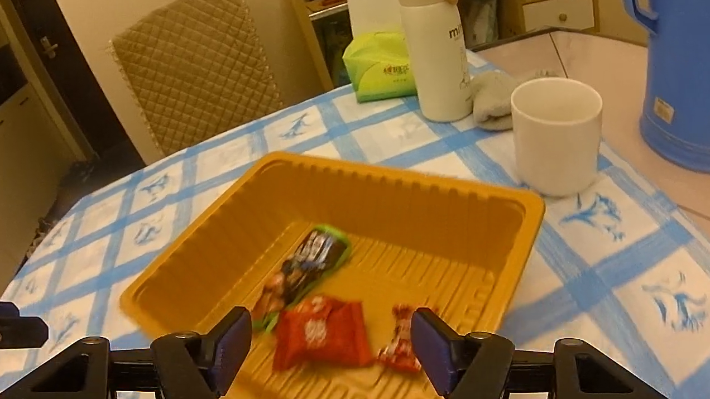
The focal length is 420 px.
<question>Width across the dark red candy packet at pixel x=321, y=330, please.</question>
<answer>Roughly 2.5 inches</answer>
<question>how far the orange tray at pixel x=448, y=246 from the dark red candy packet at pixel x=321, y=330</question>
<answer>Roughly 4.7 inches</answer>
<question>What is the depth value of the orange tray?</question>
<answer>Roughly 12.6 inches</answer>
